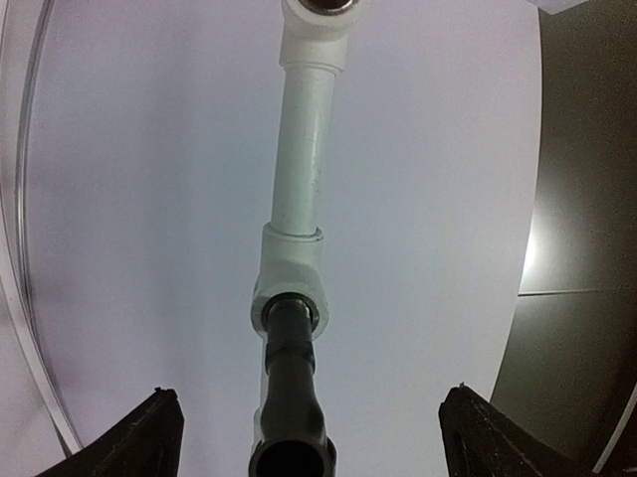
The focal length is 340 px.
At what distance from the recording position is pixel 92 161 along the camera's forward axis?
0.441m

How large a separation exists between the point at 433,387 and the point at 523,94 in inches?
24.49

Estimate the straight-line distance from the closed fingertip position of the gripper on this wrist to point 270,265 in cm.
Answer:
9.3

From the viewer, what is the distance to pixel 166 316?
1.669 feet

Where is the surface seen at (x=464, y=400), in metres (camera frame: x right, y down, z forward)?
(0.045, 0.048, 0.087)

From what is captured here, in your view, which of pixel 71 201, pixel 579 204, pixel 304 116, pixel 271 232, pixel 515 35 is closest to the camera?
pixel 304 116

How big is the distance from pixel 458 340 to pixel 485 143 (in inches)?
15.06

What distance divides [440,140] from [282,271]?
0.474m

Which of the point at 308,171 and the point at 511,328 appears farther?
the point at 511,328

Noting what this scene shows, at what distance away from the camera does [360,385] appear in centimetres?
59.7

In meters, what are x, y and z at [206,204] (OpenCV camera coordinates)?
(-0.154, -0.051, 0.489)

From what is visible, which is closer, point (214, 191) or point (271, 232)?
point (271, 232)

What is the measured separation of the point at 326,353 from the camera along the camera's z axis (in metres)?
0.570

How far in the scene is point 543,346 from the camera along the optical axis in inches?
28.49

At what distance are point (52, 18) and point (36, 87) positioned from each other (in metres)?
0.125

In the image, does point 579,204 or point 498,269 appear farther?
point 579,204

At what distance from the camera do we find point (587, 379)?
2.661 ft

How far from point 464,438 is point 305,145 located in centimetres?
14.3

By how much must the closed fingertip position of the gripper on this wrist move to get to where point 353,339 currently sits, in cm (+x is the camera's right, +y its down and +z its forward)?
(7.2, 12.3, 48.1)

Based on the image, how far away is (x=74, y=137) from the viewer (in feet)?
1.401

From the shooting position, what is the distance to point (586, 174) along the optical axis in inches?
25.95

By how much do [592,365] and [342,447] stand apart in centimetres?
87.3

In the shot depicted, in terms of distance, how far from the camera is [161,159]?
46.4 cm

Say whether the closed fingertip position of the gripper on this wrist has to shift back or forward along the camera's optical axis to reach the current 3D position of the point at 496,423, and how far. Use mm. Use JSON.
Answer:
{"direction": "back", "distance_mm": 25}

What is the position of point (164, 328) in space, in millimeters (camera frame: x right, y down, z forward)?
(-238, 145, 511)

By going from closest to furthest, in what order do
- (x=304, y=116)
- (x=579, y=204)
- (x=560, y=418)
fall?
(x=304, y=116)
(x=579, y=204)
(x=560, y=418)

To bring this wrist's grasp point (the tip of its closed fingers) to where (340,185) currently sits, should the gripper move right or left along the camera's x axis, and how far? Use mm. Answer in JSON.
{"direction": "right", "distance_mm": 43}
